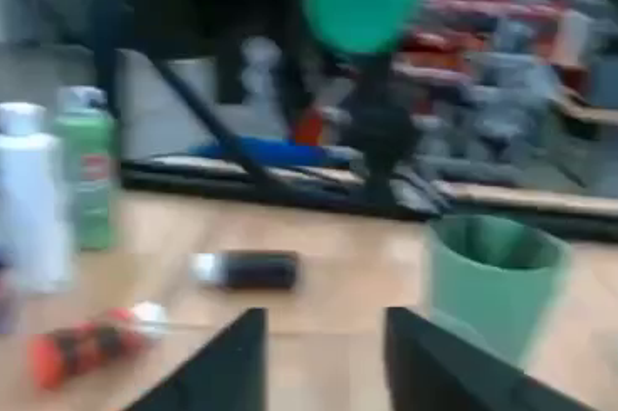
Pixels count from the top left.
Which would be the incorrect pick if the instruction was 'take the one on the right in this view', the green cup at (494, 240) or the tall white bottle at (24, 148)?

The tall white bottle

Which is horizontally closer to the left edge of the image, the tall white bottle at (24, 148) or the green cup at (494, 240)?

The tall white bottle

